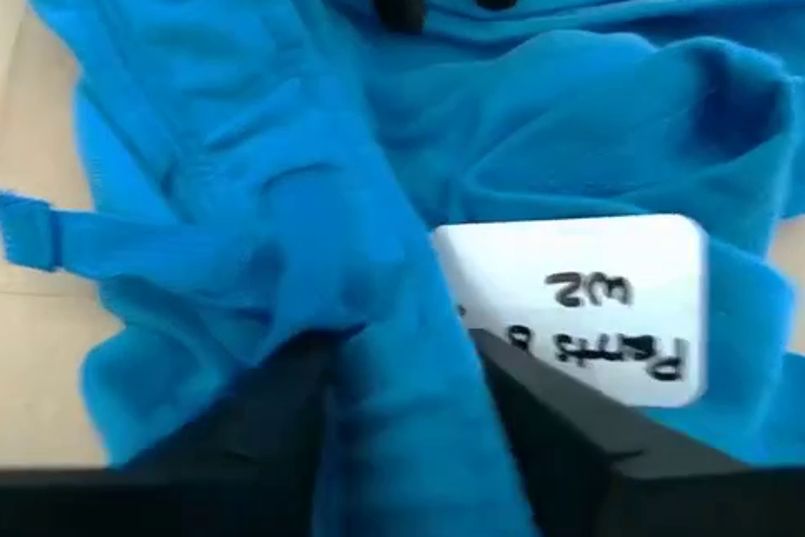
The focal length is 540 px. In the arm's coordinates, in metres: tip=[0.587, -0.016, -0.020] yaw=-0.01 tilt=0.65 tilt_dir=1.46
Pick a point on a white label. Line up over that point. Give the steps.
White label: pixel (590, 311)
Going straight down, the gripper lands at: (392, 361)
Offset right in the image: about 0.032 m
Offset up in the image: about 0.007 m
Image right, in the arm's axes = (cos(yaw), sin(yaw)) = (cos(-0.01), sin(-0.01)) = (1.000, -0.010)
Image up, in the arm's axes = (-sin(yaw), cos(yaw)) = (0.010, 1.000)
Move = offset right * image right + offset up * image up = 0.032 * (1.000, -0.010) + 0.007 * (0.010, 1.000) = (0.032, 0.007) m
New position = tip + move = (0.587, -0.016) + (0.032, 0.007) = (0.619, -0.009) m
Length of the move = sqrt(0.032^2 + 0.007^2) = 0.033 m
Lined up before the move (within 0.02 m)? 0.033 >= 0.02, so no
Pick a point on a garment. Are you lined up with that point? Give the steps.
Garment: pixel (365, 326)
Going straight down, the gripper lands at: (392, 361)
Offset right in the image: about -0.008 m
Offset up in the image: about 0.004 m
Image right, in the arm's axes = (cos(yaw), sin(yaw)) = (cos(-0.01), sin(-0.01)) = (1.000, -0.010)
Image up, in the arm's axes = (-sin(yaw), cos(yaw)) = (0.010, 1.000)
Move = offset right * image right + offset up * image up = -0.008 * (1.000, -0.010) + 0.004 * (0.010, 1.000) = (-0.008, 0.004) m
New position = tip + move = (0.587, -0.016) + (-0.008, 0.004) = (0.579, -0.012) m
Length of the move = sqrt((-0.008)^2 + 0.004^2) = 0.009 m
Lined up (within 0.02 m)? 0.009 < 0.02, so yes
